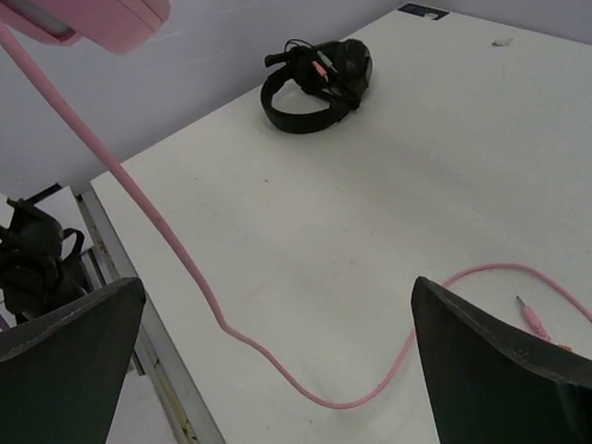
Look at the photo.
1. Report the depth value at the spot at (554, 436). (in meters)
0.070 m.
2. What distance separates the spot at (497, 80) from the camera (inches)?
26.4 in.
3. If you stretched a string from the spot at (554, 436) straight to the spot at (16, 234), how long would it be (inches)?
19.3 in.
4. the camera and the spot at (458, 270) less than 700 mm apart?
Yes.
